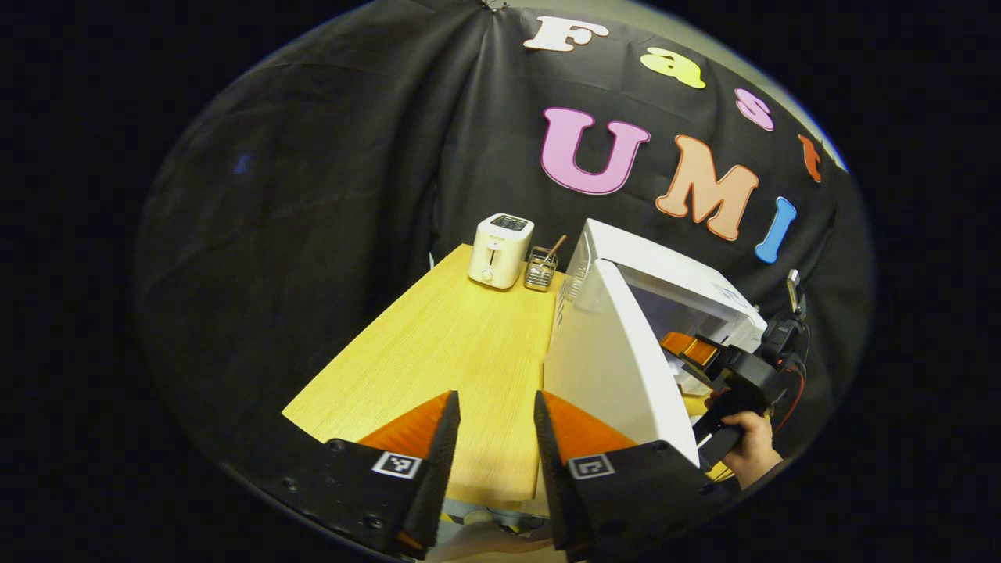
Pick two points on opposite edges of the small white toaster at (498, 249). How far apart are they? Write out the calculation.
Real size: about 12.5 cm
Opposite edges: (473, 242), (524, 257)
Size in pixels = sqrt((524 - 473)^2 + (257 - 242)^2) = 53 px
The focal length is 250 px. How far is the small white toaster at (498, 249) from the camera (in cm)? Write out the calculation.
Depth = focal length * real size / size in pixels = 250 * 12.5 / 53 = 59.0 cm
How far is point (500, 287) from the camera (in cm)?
61.2
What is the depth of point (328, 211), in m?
0.392
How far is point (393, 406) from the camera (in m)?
0.287
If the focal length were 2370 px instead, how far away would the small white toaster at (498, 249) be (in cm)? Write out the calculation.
Depth = focal length * real size / size in pixels = 2370 * 12.5 / 53 = 559.0 cm
